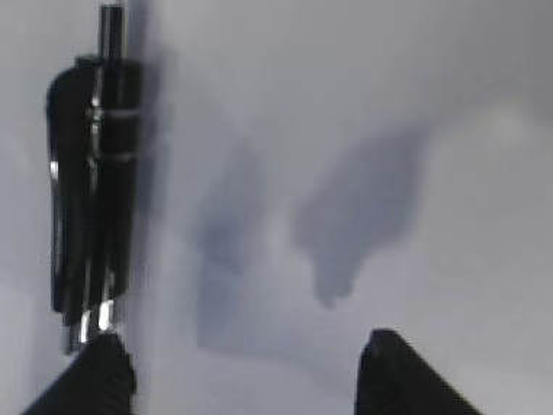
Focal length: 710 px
Operator: How far does the camera sit from the spot at pixel (205,89) in millimetres? Roughly is fine. Tell me briefly.
Robot: Its depth is about 128 mm.
Operator: Please estimate how far the spot at pixel (408,334) lies from the spot at pixel (90,176). I need it in millimetres. Roughly is fine. Tell me briefly.
Robot: roughly 72 mm
Operator: What is the depth value of the spot at pixel (533,142) in millimetres? Roughly is fine. Tell me briefly.
Robot: Roughly 138 mm from the viewpoint.
Operator: Which of these is closer to the viewer: the spot at pixel (408,334) or the spot at pixel (90,176)? Tell me briefly.
Robot: Going with the spot at pixel (90,176).
Operator: please estimate depth for the spot at pixel (235,212)
I need it in millimetres. Roughly is fine. Tell me briefly.
Robot: Somewhere near 136 mm.
Operator: what is distance of the spot at pixel (309,28) to the camera
I need it in millimetres. Roughly is fine. Tell me briefly.
Robot: Maybe 127 mm.
Operator: What depth does the camera see the spot at pixel (21,97) at in millimetres? Roughly is fine. Tell me briefly.
Robot: 125 mm, roughly.
